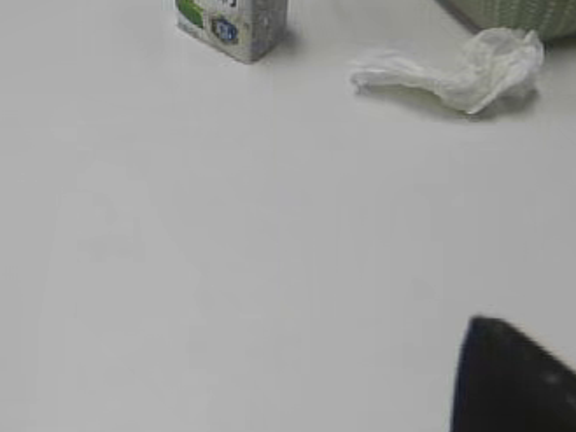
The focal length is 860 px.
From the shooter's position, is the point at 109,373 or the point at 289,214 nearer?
the point at 109,373

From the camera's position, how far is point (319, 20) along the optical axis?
21.74 inches

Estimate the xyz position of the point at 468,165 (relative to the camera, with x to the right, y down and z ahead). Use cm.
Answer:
(9.7, -2.8, 47.8)

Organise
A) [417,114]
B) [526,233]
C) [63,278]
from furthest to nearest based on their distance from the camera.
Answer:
[417,114], [526,233], [63,278]

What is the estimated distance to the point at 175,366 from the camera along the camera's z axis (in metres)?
0.385

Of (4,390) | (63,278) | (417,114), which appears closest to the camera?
(4,390)

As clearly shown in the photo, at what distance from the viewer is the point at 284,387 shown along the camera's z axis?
0.384 meters

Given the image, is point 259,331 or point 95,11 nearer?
point 259,331

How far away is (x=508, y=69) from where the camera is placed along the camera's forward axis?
1.646 feet

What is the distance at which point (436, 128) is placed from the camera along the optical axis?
0.495 meters

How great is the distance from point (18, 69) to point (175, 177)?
5.13 inches

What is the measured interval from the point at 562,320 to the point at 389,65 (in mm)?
172

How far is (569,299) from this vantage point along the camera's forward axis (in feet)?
1.398

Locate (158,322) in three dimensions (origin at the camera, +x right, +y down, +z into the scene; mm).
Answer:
(-60, 50, 399)

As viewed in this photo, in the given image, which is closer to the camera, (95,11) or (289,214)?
(289,214)

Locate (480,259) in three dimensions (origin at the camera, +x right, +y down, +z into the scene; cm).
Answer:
(9.3, 2.1, 43.8)

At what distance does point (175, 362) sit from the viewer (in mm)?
386

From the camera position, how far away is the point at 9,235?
0.422 m

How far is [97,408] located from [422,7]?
34.1 cm

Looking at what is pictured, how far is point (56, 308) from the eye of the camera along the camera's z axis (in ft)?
1.306

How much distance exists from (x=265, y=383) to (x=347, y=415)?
0.122 ft

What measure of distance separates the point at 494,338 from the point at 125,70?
1.397 ft
